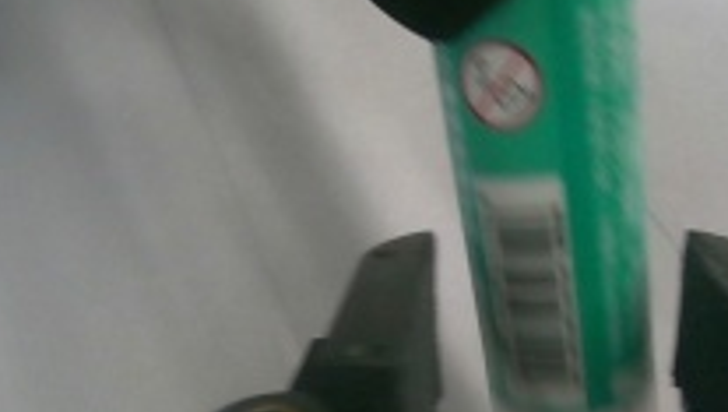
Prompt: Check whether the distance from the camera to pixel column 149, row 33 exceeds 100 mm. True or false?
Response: true

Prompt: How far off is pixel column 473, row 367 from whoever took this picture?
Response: 16.4 cm

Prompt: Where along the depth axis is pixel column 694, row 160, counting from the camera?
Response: 19.4 cm

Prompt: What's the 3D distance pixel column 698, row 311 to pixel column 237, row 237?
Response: 12.1 cm

